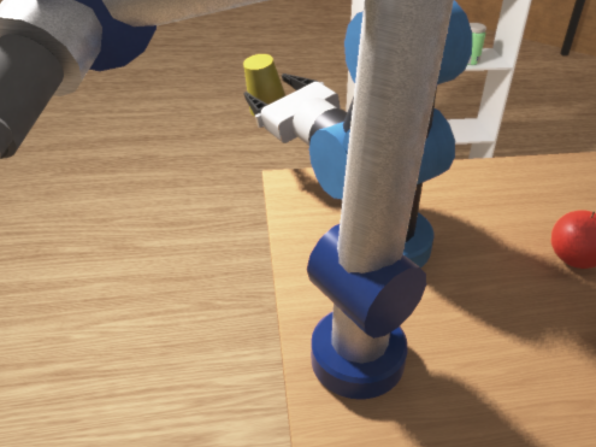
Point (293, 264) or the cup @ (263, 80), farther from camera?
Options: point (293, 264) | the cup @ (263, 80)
the cup @ (263, 80)
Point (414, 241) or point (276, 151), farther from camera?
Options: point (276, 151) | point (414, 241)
point (276, 151)
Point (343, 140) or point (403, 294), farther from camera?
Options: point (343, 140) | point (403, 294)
point (343, 140)
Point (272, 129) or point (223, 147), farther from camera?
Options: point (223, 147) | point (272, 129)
point (223, 147)
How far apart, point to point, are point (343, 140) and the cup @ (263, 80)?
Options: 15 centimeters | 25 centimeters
25 centimeters
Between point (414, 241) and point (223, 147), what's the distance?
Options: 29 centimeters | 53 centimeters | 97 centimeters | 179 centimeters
179 centimeters
